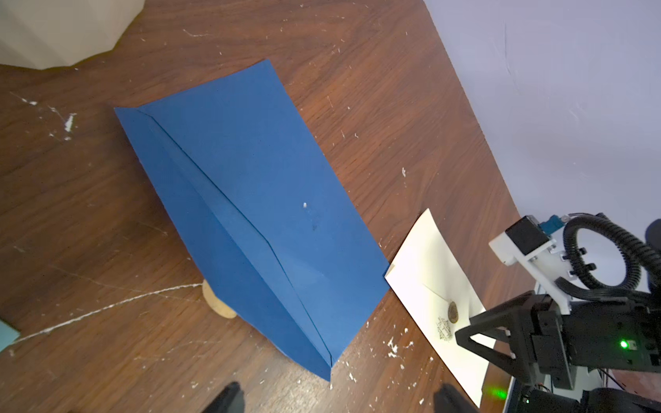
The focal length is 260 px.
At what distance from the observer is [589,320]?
21.8 centimetres

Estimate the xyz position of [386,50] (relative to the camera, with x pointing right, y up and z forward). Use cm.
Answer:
(6.8, 17.3, 33.7)

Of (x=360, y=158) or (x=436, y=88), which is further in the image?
(x=436, y=88)

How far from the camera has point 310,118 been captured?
0.249 meters

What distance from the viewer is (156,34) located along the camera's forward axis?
0.614 feet

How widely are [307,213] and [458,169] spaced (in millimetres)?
274

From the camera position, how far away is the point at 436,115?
0.382 m

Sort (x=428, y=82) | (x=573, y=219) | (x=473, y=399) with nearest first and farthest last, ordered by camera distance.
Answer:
(x=573, y=219) → (x=473, y=399) → (x=428, y=82)

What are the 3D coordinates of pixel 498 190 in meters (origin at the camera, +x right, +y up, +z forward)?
(0.295, 0.023, 0.459)

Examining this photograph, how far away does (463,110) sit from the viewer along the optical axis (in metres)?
0.434

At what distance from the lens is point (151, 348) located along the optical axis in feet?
0.484

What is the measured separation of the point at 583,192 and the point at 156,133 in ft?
1.953

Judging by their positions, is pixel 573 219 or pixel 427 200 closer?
pixel 573 219

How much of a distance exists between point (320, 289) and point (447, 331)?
0.189 metres

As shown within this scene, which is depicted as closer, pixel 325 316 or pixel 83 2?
pixel 83 2

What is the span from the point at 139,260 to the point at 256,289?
0.070m

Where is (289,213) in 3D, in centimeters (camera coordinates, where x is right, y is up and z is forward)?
(-3.3, -0.7, 21.3)

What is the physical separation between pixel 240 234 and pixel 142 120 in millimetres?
86

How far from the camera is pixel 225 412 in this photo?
7.2 centimetres

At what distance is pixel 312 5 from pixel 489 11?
0.897ft

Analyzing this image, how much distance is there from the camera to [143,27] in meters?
0.183

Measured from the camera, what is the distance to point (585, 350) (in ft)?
0.709

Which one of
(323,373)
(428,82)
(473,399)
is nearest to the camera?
(323,373)
